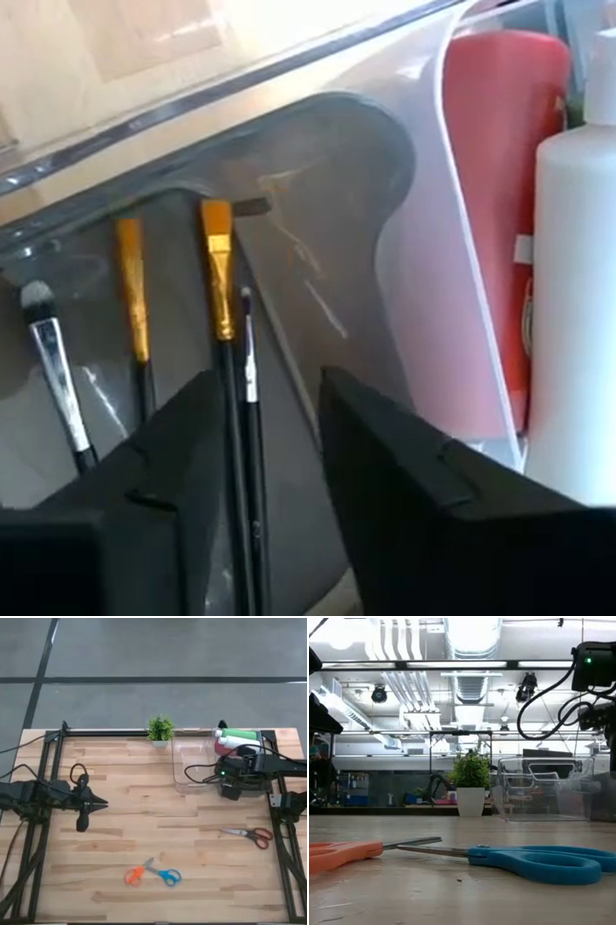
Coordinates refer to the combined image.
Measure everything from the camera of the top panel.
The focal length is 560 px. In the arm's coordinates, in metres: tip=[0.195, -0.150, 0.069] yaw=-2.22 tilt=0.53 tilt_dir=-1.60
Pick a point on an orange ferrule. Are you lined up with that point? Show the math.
Orange ferrule: at (220, 257)
Spot straight below the gripper: (153, 346)
Offset right in the image: about 0.022 m
Offset up in the image: about 0.029 m
Image right, in the arm's axes = (cos(yaw), sin(yaw)) = (cos(-2.22), sin(-2.22)) = (-0.605, -0.797)
Image up, in the arm's axes = (-sin(yaw), cos(yaw)) = (0.797, -0.605)
Move = offset right * image right + offset up * image up = 0.022 * (-0.605, -0.797) + 0.029 * (0.797, -0.605) = (0.010, -0.035) m
Target = tip + move = (0.195, -0.150) + (0.010, -0.035) = (0.205, -0.185) m
Length of the move = sqrt(0.010^2 + (-0.035)^2) = 0.036 m
Lined up (within 0.02 m)? 0.036 >= 0.02, so no
